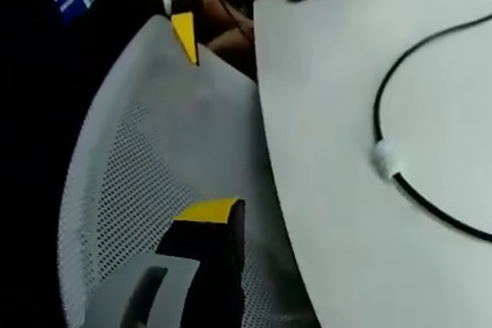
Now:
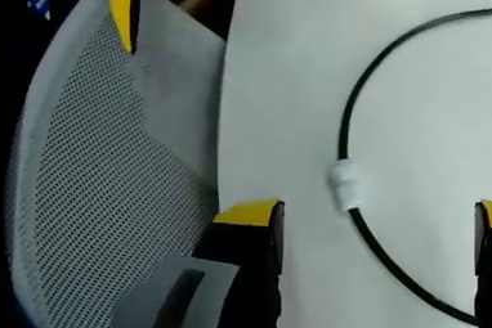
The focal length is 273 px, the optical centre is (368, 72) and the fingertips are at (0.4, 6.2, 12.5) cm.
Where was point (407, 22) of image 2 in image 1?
[406, 42]
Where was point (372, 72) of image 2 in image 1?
[388, 81]
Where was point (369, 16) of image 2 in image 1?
[371, 44]
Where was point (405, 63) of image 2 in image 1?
[412, 73]
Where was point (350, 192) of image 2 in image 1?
[391, 162]
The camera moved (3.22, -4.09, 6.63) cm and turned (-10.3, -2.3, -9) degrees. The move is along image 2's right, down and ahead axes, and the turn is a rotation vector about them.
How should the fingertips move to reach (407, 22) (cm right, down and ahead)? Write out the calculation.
Same point in image 1: (406, 42)
Lens distortion: small
With the camera's turn undone = (406, 42) rotated by (10.3, 2.3, 9) degrees = (427, -2)
Disparity in y = -2 - 22 = -24 px
Pixels from centre = -2 - 72 = -74 px
Depth = (focal length * move down - pixels from centre * move ahead) / disparity = (273 * (-4.09) - (-74) * 6.63) / (-24) = (-1116.57 - (-490.62)) / (-24) = -625.95 / (-24) = 26.1 cm
Right of the camera = (x - centre x) * depth / focal length = (407 - 368) * 26.1 / 273 = 3.7 cm
Down from the camera = (y - centre y) * depth / focal length = (22 - 72) * 26.1 / 273 = -4.8 cm
Offset = (right, down, depth) - fingertips = (3.7, -4.8, 26.1) - (0.4, 6.2, 12.5) = (3.3, -11.0, 13.6) cm
Would closing now pinch that exact spot? no
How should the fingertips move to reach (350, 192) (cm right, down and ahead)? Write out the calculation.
Same point in image 1: (391, 162)
Lens distortion: small
With the camera's turn undone = (391, 162) rotated by (10.3, 2.3, 9) degrees = (391, 114)
Disparity in y = 114 - 192 = -78 px
Pixels from centre = 114 - 72 = 42 px
Depth = (focal length * move down - pixels from centre * move ahead) / disparity = (273 * (-4.09) - 42 * 6.63) / (-78) = (-1116.57 - 278.46) / (-78) = -1395.03 / (-78) = 17.9 cm
Right of the camera: about -1.3 cm
Down from the camera: about 8.4 cm
Offset = (right, down, depth) - fingertips = (-1.3, 8.4, 17.9) - (0.4, 6.2, 12.5) = (-1.7, 2.2, 5.4) cm
Would closing now pinch that exact spot? no
